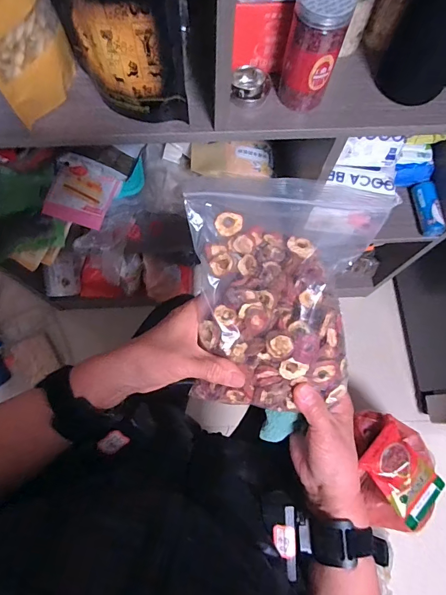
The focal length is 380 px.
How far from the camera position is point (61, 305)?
1.035m

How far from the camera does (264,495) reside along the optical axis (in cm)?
37.7

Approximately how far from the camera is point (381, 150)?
644 millimetres

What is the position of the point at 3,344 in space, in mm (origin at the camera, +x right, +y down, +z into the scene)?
(-610, 130, 1048)

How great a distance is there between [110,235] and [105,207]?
0.056 meters

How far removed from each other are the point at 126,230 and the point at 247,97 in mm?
368

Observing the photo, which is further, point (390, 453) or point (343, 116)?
point (390, 453)

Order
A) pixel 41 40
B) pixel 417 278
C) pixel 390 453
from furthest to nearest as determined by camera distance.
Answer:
pixel 417 278, pixel 390 453, pixel 41 40

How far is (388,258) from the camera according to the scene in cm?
105.6

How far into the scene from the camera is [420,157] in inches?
29.61

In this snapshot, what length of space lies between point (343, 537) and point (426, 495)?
1.996 ft

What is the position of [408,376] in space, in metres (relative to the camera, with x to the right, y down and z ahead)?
(0.545, 0.233, 1.121)

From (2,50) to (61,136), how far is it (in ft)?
0.363

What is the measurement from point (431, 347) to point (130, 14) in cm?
106.9

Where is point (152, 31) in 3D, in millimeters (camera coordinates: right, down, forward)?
(-67, -250, 350)

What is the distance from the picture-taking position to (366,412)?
2.932 ft

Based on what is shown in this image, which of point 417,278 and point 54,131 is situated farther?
point 417,278

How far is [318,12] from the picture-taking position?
355mm

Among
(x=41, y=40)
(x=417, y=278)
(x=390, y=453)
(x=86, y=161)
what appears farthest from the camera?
(x=417, y=278)

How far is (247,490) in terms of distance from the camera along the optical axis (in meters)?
0.374

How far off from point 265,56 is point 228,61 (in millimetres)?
113

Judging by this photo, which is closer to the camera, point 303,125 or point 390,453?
point 303,125

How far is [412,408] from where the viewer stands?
1095 millimetres
